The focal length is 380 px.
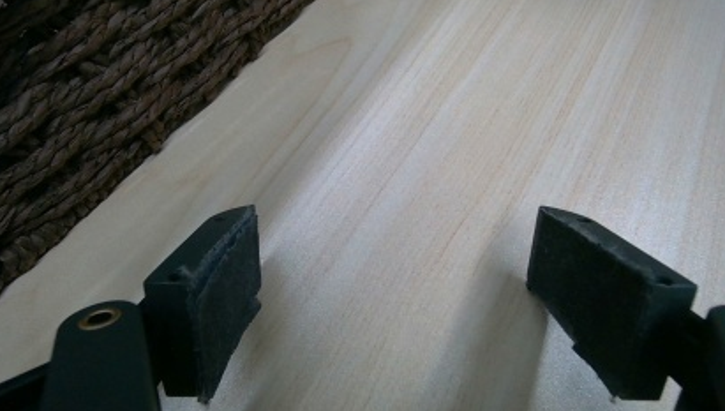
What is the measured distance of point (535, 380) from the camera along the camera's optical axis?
0.310 ft

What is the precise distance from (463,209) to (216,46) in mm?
96

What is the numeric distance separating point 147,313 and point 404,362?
0.062m

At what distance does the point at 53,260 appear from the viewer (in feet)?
0.351

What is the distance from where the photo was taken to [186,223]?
114mm

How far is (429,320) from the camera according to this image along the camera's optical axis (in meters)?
0.102

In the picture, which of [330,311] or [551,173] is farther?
[551,173]

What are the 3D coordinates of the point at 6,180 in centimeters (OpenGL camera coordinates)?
(-8.5, 0.6, -9.0)

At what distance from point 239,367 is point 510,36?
0.155 m

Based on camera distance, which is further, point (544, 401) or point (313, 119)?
point (313, 119)

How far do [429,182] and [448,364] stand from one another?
54 mm

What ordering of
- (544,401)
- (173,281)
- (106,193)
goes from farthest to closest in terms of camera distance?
(106,193) → (544,401) → (173,281)

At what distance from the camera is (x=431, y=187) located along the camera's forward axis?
12.1cm

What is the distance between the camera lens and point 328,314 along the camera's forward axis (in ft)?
0.335

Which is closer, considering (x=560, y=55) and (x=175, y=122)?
(x=175, y=122)

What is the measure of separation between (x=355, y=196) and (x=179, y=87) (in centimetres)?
6.5

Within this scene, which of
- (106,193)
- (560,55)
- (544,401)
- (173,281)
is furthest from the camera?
(560,55)

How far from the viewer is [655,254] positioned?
110 mm

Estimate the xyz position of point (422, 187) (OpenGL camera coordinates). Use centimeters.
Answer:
(1.9, 0.6, -12.1)

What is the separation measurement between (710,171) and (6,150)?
0.653 ft

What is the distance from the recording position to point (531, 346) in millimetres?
98

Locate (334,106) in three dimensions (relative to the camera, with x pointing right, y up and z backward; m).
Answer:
(-0.010, 0.035, -0.136)

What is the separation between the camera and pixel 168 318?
0.202 feet
